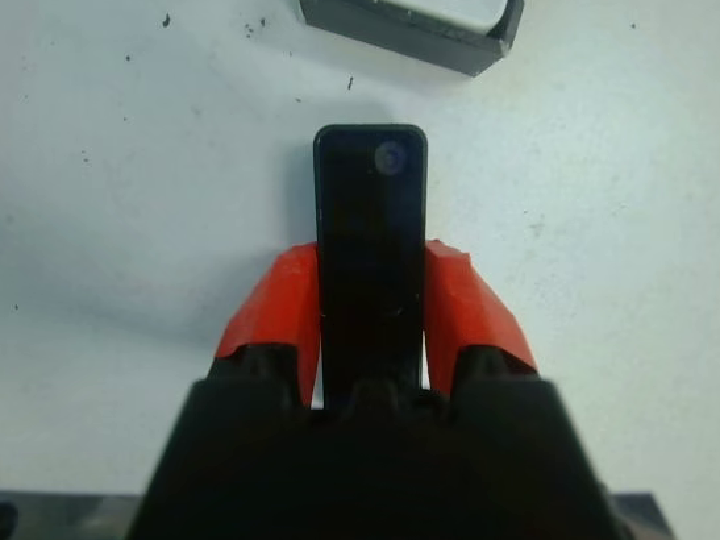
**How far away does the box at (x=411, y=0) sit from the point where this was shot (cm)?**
8.7 cm

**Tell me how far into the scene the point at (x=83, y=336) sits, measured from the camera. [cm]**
11.7 cm

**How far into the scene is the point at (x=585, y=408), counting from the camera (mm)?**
142 mm

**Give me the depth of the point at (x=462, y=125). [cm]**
11.5 cm

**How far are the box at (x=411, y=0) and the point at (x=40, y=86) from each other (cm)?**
9.4 cm

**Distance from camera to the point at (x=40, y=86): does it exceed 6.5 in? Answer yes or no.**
no

